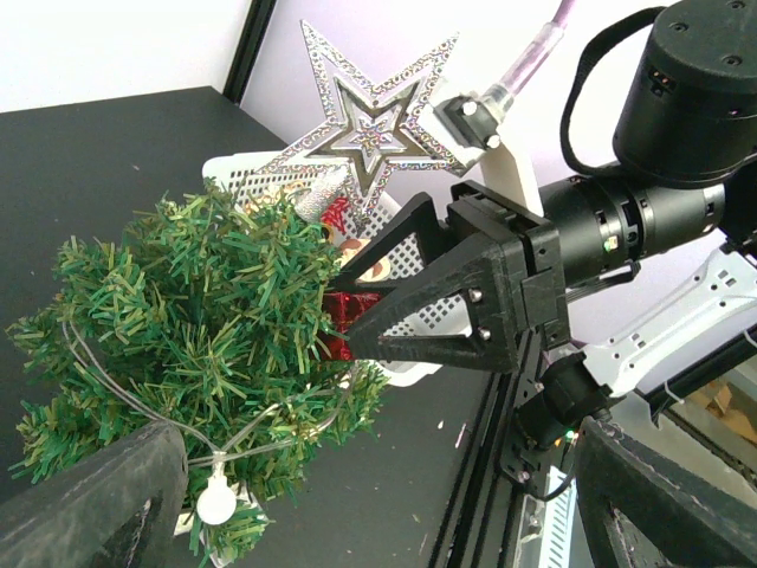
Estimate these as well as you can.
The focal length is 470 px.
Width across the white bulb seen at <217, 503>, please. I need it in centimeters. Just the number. 1.4
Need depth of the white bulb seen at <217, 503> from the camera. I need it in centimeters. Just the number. 18.7
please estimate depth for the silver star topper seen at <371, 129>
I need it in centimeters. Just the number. 18.1
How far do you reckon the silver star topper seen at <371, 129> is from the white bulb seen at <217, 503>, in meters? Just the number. 0.162
